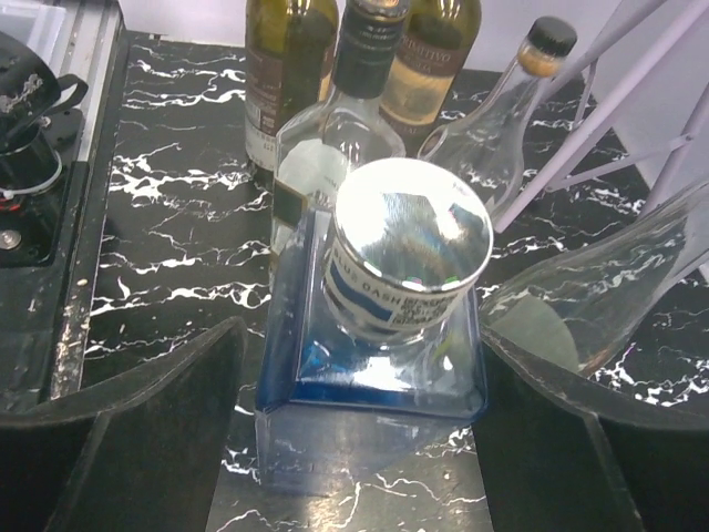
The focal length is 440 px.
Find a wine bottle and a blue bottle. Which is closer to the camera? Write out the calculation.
Wine bottle: pixel (340, 133), depth ≈ 23.9 cm
Blue bottle: pixel (372, 374), depth ≈ 10.4 cm
Compare the depths: 10.4 < 23.9
Answer: blue bottle
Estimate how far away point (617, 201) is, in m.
0.59
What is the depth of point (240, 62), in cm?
57.6
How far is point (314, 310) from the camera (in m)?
0.11
